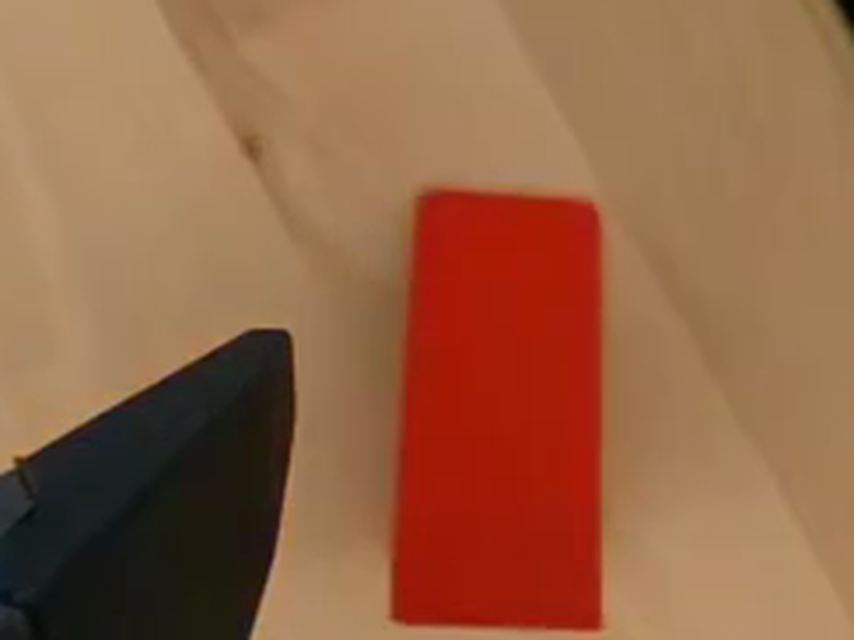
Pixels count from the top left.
From the image, estimate how long the red block really is. Use mm. 67 mm
Width of the red block please. Use mm. 31 mm
What's the z-distance of the red block from the camera? Use mm. 178 mm
